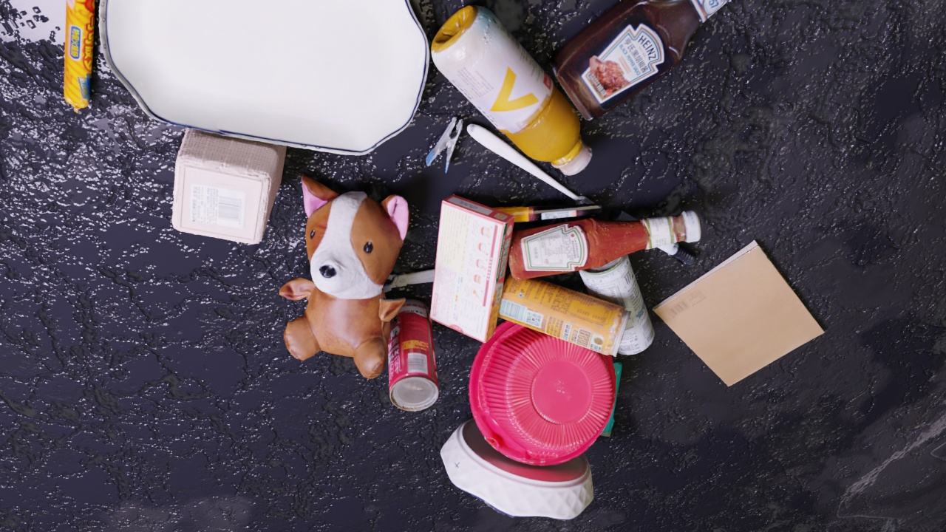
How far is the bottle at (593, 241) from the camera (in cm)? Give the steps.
Edge pixels: (508, 256), (701, 228)
True size ≈ 21.3 cm
Size in pixels = √((701 − 508)² + (256 − 228)²) = 195 px
Focal length ≈ 680 px
Depth = focal length × true size ÷ size in pixels = 680 × 21.3 ÷ 195 = 74.3 cm
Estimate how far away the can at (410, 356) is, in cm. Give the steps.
Edge pixels: (406, 299), (415, 411)
True size ≈ 12.8 cm
Size in pixels = √((415 − 406)² + (411 − 299)²) = 112 px
Depth = focal length × true size ÷ size in pixels = 680 × 12.8 ÷ 112 = 77.7 cm
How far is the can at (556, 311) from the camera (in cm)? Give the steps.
Edge pixels: (502, 294), (623, 335)
True size ≈ 14.6 cm
Size in pixels = √((623 − 502)² + (335 − 294)²) = 128 px
Depth = focal length × true size ÷ size in pixels = 680 × 14.6 ÷ 128 = 77.6 cm
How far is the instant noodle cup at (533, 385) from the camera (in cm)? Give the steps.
Edge pixels: (470, 371), (609, 420)
True size ≈ 17.7 cm
Size in pixels = √((609 − 470)² + (420 − 371)²) = 147 px
Depth = focal length × true size ÷ size in pixels = 680 × 17.7 ÷ 147 = 81.9 cm
